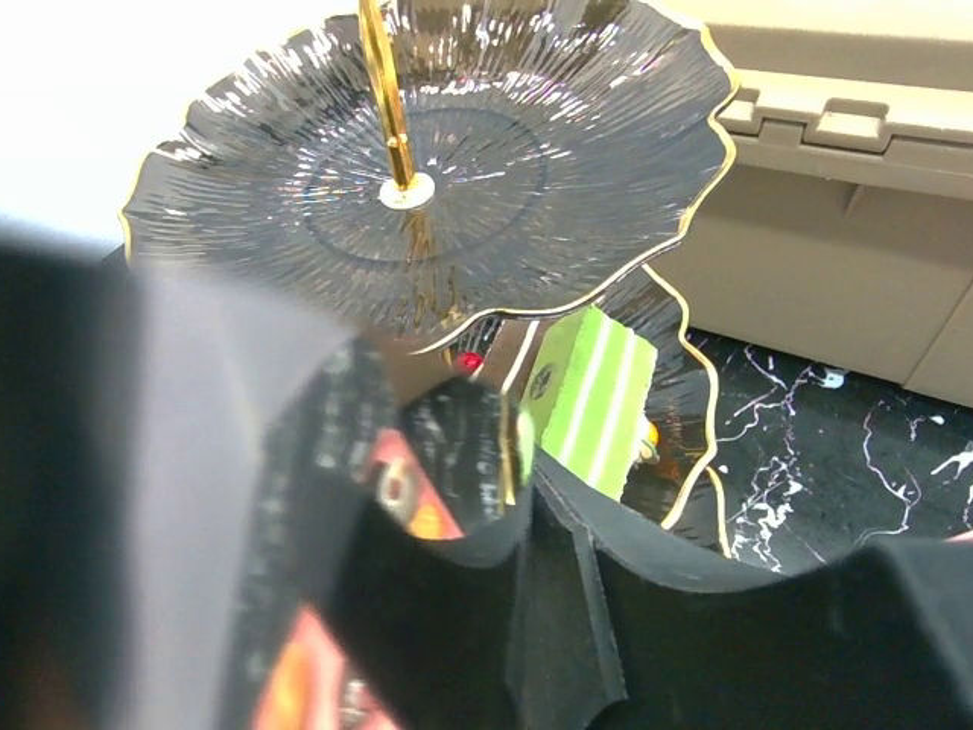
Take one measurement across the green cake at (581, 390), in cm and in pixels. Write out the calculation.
Actual size ≈ 4.6 cm
Edges: (533, 364), (648, 427)
Apparent size = √((648 - 533)² + (427 - 364)²) = 131 px
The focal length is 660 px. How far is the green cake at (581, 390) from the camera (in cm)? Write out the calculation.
Depth = focal length · actual size / apparent size = 660 · 4.6 / 131 = 23.2 cm
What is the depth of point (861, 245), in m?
0.325
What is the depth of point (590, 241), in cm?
15.0
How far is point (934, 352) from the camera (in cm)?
35.1
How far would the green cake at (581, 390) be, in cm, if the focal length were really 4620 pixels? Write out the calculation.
Depth = focal length · actual size / apparent size = 4620 · 4.6 / 131 = 162.2 cm
